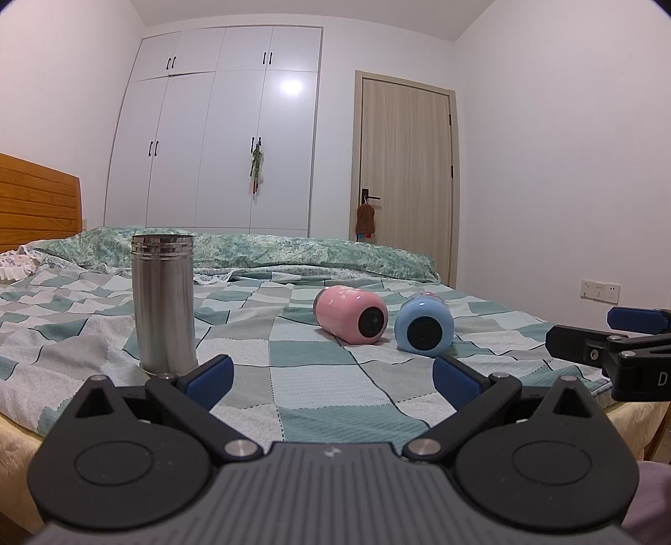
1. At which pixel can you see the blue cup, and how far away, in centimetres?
<424, 325>, 39.0 cm
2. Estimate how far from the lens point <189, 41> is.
approximately 197.3 cm
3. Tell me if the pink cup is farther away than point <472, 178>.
nope
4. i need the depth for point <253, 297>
approximately 76.3 cm
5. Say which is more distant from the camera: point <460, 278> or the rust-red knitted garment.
not in view
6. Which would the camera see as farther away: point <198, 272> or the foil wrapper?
foil wrapper not found
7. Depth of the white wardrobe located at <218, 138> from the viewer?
approximately 212.7 cm
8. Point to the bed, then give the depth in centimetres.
<294, 377>, 31.5 cm
